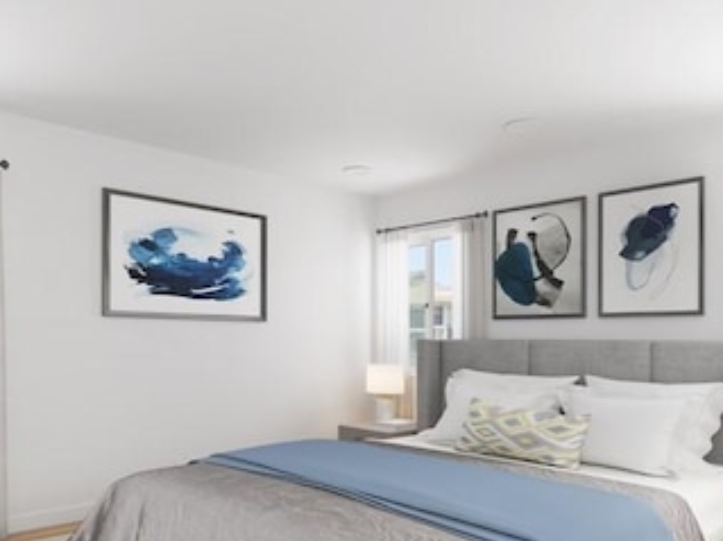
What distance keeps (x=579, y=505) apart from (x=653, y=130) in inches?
107

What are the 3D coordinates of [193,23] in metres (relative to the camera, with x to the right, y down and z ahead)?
(-0.69, -0.99, 2.80)

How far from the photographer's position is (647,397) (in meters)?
3.68

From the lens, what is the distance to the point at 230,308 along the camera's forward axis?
15.9 feet

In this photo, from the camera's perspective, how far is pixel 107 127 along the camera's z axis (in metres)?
4.12

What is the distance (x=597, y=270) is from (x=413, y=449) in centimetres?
181

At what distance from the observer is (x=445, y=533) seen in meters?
2.11

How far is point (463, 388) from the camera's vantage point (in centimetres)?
432

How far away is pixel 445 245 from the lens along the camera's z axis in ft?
18.0

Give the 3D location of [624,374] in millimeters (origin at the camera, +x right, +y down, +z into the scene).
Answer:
(1561, 642, 4041)

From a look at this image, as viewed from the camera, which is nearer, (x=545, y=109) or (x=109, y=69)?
(x=109, y=69)

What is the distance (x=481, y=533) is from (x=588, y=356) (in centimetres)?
239

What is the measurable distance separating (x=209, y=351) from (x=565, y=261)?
8.36 ft

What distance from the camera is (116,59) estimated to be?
3.14 metres

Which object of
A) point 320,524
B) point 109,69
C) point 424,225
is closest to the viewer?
point 320,524

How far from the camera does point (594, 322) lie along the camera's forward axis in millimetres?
4442

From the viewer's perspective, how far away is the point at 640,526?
2353 millimetres

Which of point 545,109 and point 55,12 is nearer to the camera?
point 55,12

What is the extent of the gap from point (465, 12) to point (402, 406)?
3.47 meters

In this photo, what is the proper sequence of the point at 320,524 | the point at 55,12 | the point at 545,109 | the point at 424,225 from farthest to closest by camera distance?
the point at 424,225, the point at 545,109, the point at 55,12, the point at 320,524

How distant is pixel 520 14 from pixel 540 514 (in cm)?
191

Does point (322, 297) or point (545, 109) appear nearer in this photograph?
point (545, 109)

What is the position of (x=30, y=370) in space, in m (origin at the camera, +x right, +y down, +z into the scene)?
(-1.99, 0.60, 3.82)
